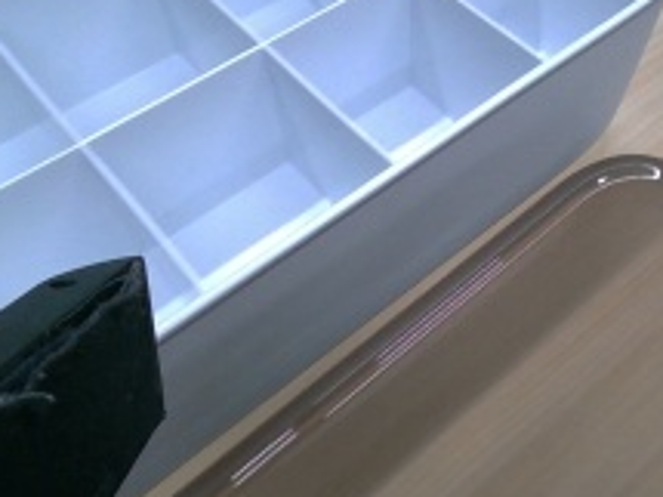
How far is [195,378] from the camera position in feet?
0.548

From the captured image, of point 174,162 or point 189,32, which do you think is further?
point 189,32

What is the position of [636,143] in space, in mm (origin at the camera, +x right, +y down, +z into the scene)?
(121, -42, 253)

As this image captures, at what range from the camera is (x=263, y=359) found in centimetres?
18.6

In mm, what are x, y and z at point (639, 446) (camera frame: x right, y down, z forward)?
(94, 60, 189)

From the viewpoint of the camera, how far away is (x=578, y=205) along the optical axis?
0.780ft

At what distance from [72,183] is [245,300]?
8.0 centimetres

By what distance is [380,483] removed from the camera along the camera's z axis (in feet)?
0.639

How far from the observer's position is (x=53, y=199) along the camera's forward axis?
20.5 cm

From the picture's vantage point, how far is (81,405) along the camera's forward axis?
78 millimetres

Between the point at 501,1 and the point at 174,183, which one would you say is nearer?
the point at 174,183

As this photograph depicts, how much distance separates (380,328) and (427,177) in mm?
68

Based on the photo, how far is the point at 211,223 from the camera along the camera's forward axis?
0.249 metres

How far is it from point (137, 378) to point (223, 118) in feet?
0.489

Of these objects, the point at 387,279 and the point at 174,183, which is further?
the point at 174,183

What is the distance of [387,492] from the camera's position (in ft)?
0.634

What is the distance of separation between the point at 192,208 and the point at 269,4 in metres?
0.117

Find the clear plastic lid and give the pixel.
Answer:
(587, 421)
